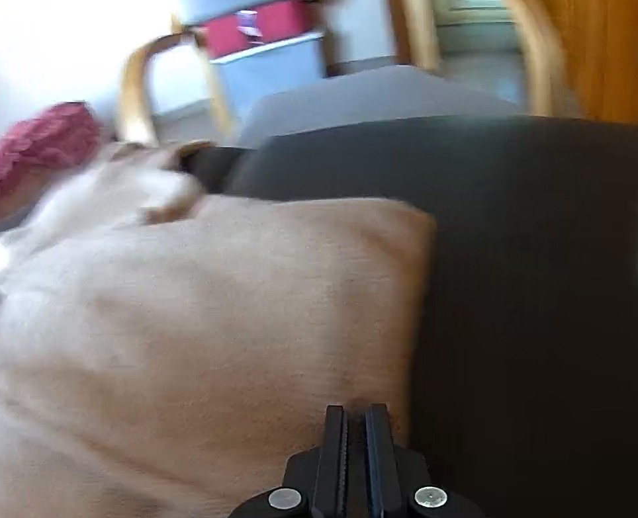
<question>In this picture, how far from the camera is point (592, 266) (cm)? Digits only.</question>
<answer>15.1</answer>
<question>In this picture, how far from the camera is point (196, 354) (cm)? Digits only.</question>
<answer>14.6</answer>
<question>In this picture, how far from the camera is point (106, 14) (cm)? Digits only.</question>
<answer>193.7</answer>
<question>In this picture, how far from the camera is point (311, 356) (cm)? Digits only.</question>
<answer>13.4</answer>
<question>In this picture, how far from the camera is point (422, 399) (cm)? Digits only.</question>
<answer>12.8</answer>
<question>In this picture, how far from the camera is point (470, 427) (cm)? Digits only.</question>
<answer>11.6</answer>
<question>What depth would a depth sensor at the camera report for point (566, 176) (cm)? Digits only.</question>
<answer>20.4</answer>
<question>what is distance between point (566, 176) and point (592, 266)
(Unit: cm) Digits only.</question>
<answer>7.8</answer>
